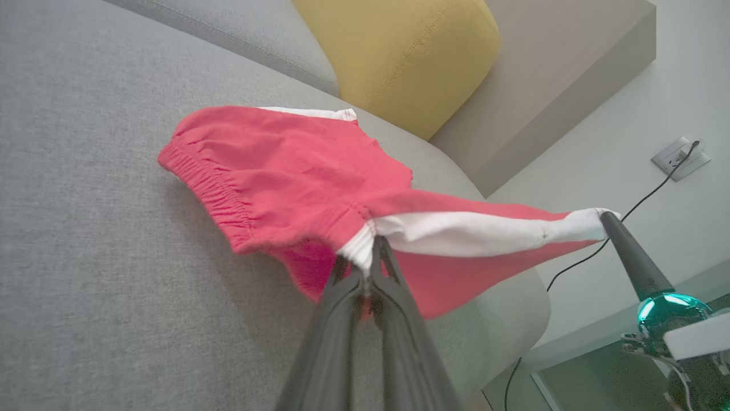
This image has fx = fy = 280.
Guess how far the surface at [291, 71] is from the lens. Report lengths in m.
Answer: 0.609
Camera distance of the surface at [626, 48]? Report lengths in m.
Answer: 0.620
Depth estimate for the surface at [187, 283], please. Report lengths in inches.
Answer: 6.6
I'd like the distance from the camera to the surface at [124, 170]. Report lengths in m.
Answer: 0.181
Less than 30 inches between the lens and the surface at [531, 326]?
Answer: Yes.
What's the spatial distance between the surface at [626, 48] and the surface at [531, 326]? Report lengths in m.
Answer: 0.700
